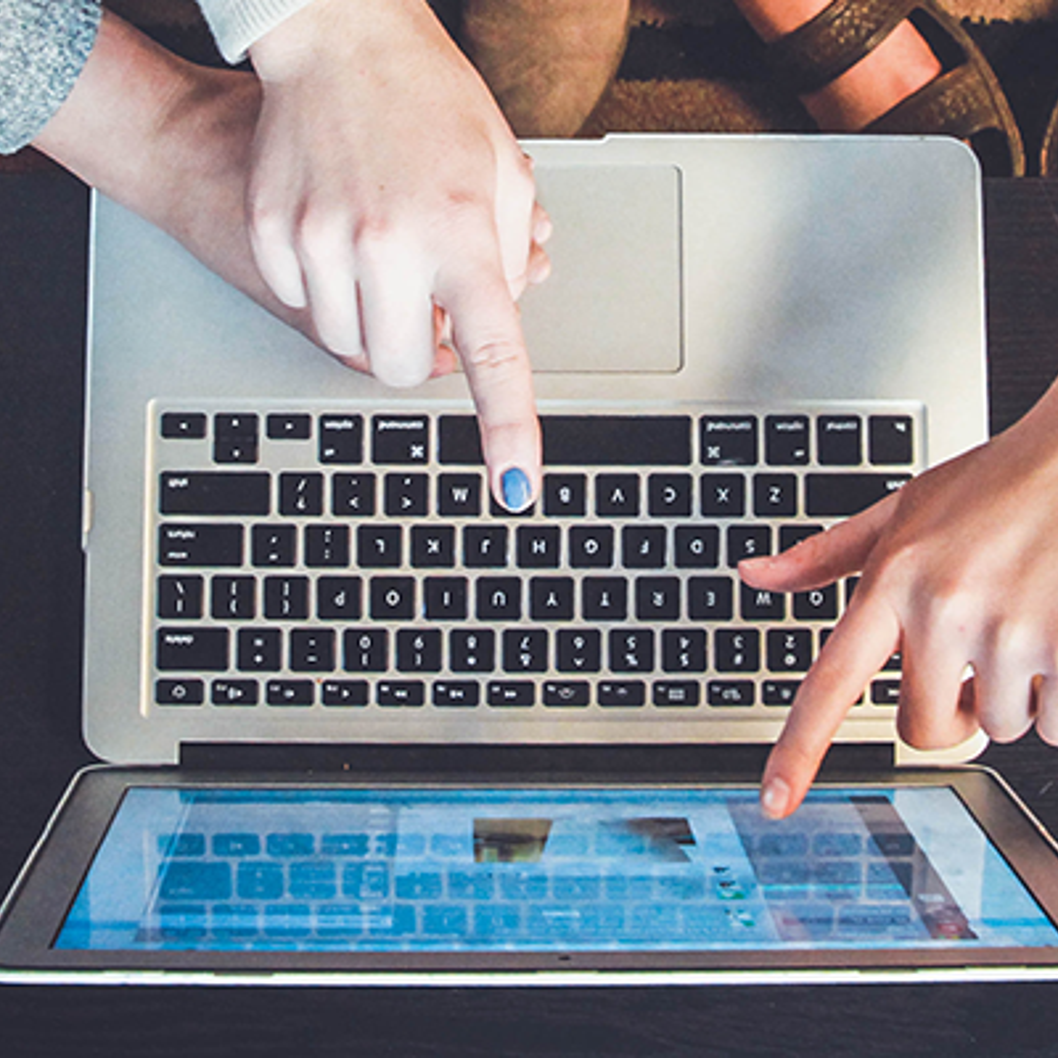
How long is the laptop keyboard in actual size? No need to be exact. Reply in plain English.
Approximately 26 cm.
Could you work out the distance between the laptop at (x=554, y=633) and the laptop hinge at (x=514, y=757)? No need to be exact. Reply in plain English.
Approximately 5 cm.
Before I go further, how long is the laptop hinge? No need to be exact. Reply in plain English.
25 cm end to end.
